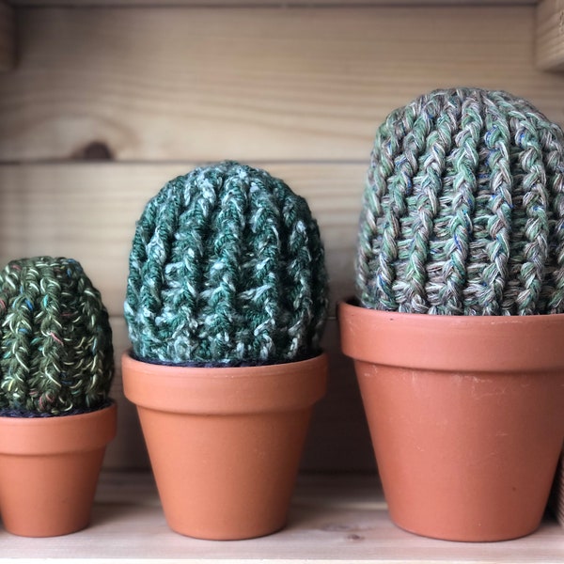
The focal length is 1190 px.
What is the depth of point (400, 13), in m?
0.58
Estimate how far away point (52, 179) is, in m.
0.59
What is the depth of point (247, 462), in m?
0.50
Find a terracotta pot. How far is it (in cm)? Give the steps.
Location: (226, 441)
Edges: (216, 368), (235, 539)
Span in the image = sqrt((235 - 216)**2 + (539 - 368)**2) = 172 px
Real span ~ 7.2 cm
Distance = focal length * real span / span in the image = 1190 * 7.2 / 172 = 49.8 cm
